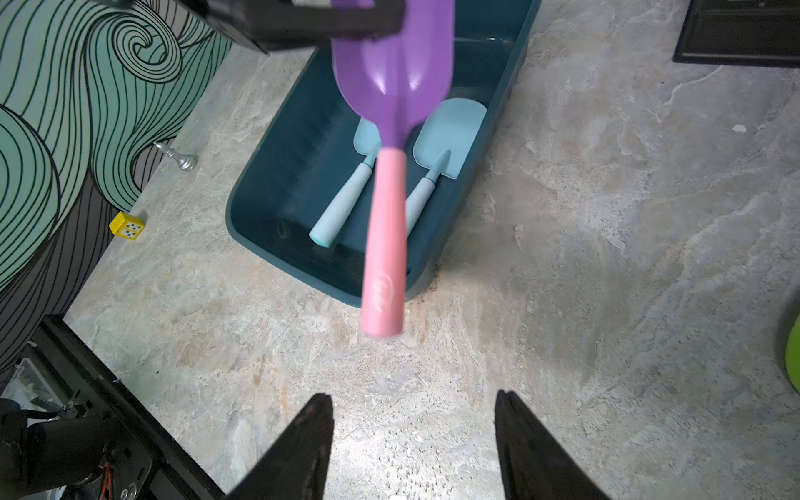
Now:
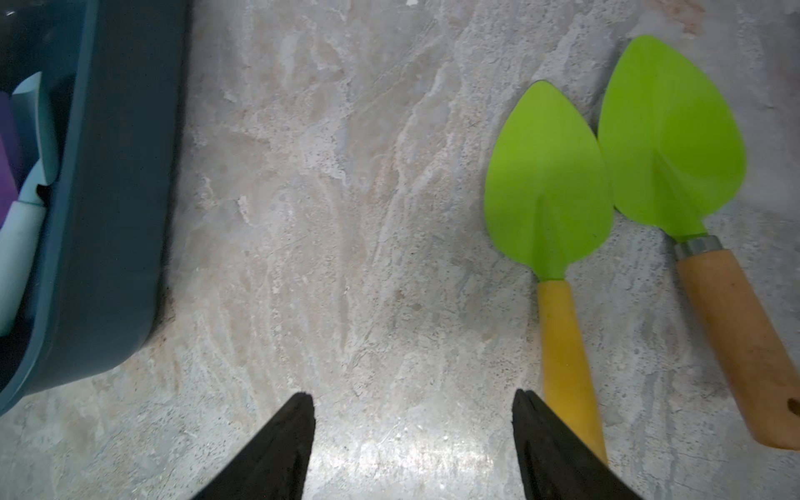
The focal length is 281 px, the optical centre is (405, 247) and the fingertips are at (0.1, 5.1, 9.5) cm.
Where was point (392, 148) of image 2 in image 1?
[682, 243]
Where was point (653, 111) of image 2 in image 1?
out of view
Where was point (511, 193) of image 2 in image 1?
out of view
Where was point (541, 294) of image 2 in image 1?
out of view
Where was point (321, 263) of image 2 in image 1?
[579, 308]
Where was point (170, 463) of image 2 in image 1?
[400, 393]
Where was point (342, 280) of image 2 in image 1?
[597, 330]
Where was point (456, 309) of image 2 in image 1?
[717, 414]
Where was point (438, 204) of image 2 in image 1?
[723, 312]
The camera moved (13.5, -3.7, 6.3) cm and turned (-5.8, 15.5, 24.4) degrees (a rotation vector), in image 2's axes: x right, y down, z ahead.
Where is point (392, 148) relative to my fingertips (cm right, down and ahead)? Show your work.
Same point in image 1: (682, 243)
Lens distortion: small
Without the rotation = (682, 243) rotated by (5.8, -15.5, -24.4) degrees = (541, 137)
Disparity in x = 541 - 392 = 149 px
Pixels from centre = 541 - 405 = 136 px
Depth = (focal length * move right - pixels from centre * move ahead) / disparity = (281 * 13.5 - 136 * 6.3) / 149 = (3793.5 - 856.8) / 149 = 2936.7 / 149 = 19.7 cm
Right of the camera ~ -0.9 cm
Down from the camera ~ -6.5 cm
From the fingertips = (right, down, depth) - fingertips = (-0.9, -6.5, 19.7) - (0.1, 5.1, 9.5) = (-1.0, -11.6, 10.2) cm
Would closing now pinch that exact spot? no
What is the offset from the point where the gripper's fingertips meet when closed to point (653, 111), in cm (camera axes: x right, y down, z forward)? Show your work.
Same point in image 1: out of view, so can't triangulate
Estimated depth ~ 16.4 cm
Right of the camera ~ 14.5 cm
Down from the camera ~ -7.4 cm
From the fingertips = (right, down, depth) - fingertips = (14.5, -7.4, 16.4) - (0.1, 5.1, 9.5) = (14.4, -12.5, 6.9) cm
Would closing now pinch that exact spot? no
